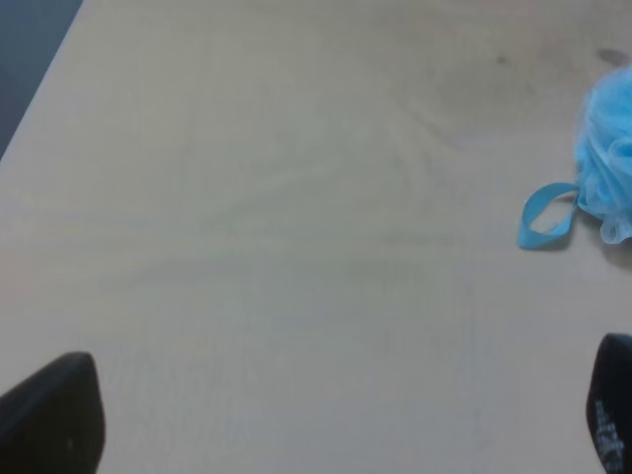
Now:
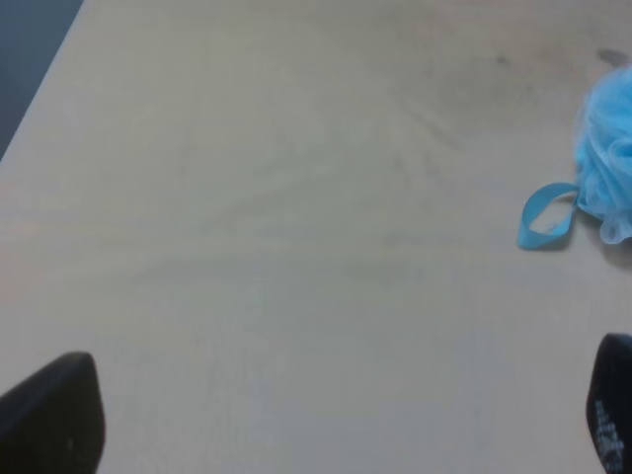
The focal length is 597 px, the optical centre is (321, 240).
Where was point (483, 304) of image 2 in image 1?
[483, 304]
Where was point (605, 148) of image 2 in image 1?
[606, 148]
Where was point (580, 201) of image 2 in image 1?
[580, 201]
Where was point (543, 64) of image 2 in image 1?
[543, 64]
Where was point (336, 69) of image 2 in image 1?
[336, 69]
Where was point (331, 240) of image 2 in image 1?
[331, 240]
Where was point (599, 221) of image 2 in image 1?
[600, 221]
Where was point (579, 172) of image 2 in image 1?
[579, 172]
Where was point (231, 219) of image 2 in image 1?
[231, 219]
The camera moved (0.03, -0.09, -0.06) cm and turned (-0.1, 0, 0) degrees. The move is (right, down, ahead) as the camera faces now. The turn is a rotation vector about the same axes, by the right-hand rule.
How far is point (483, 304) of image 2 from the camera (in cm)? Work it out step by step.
Same point in image 1: (483, 304)
Lens distortion: small
Corrected for the turn = (483, 304) rotated by (0.1, 0, 0) degrees = (483, 303)
Parallax in y = 303 - 304 = -1 px, too small to triangulate
Estimated depth ~ 38.7 cm
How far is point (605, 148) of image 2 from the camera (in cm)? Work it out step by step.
Same point in image 1: (606, 148)
Lens distortion: small
Corrected for the turn = (606, 148) rotated by (0.1, 0, 0) degrees = (606, 147)
Parallax in x = 606 - 605 = 1 px, too small to triangulate
Estimated depth ~ 37.6 cm
